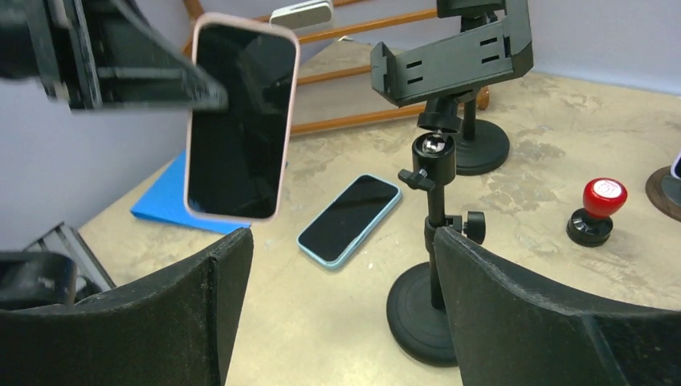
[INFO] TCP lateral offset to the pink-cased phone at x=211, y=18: 9.4 cm to the left
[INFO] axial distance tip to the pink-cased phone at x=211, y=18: 16.9 cm
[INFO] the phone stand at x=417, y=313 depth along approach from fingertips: 5.1 cm
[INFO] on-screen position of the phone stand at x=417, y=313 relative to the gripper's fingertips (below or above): below
